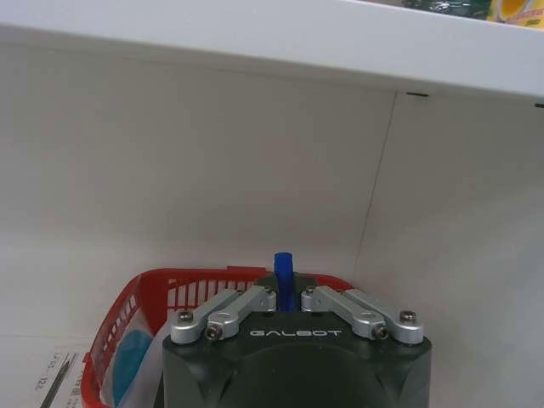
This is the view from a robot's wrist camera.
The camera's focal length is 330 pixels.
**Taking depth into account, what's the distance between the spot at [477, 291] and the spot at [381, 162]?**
Around 18.1 centimeters, point to point.

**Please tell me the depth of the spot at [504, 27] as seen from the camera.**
Close to 9.4 centimeters.

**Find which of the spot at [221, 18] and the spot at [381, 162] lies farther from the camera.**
The farther one is the spot at [381, 162].

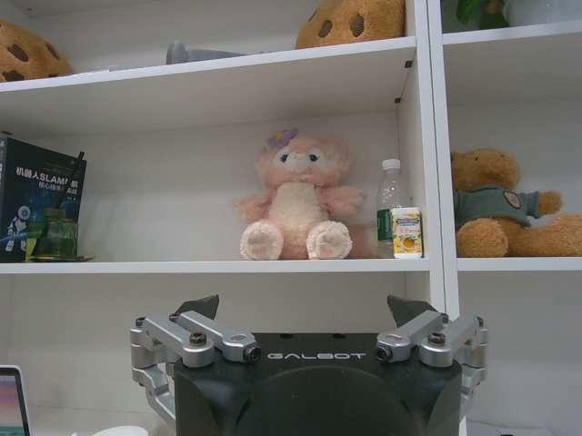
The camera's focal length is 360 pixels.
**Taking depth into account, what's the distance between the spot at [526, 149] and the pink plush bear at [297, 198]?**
Around 49.0 centimeters, point to point.

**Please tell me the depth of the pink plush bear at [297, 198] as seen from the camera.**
Close to 66.3 centimeters.

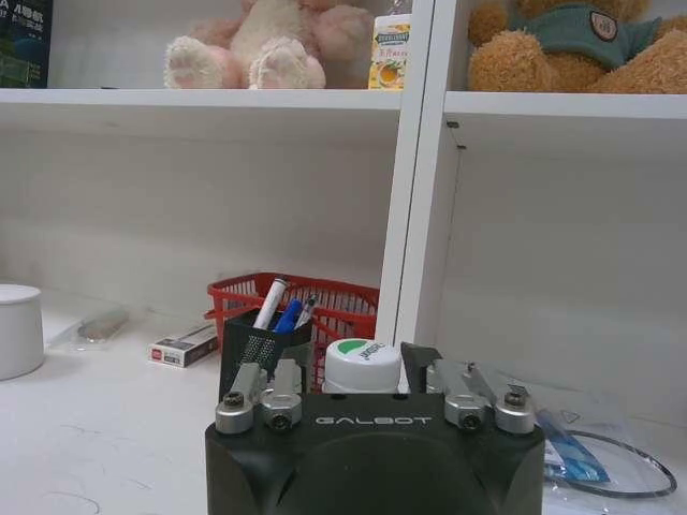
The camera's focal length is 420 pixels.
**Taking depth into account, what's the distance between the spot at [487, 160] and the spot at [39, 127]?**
Around 80.4 centimeters, point to point.

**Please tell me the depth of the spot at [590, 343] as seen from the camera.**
Close to 55.9 centimeters.

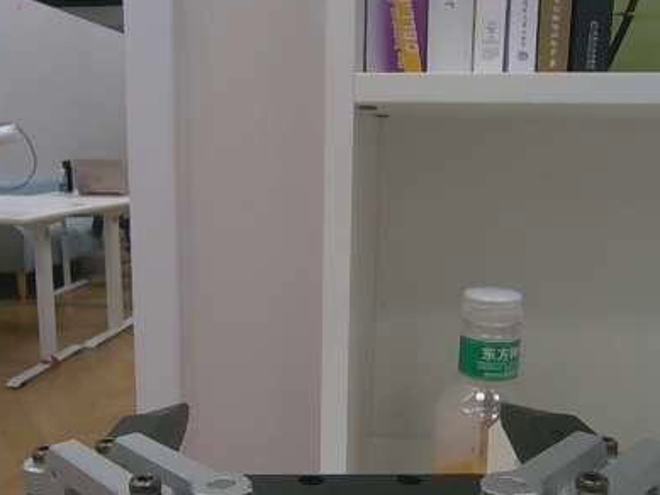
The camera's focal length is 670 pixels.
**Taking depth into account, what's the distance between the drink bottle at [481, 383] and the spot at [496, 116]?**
Around 24.1 centimeters, point to point.

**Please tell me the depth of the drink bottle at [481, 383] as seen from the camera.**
Close to 45.1 centimeters.

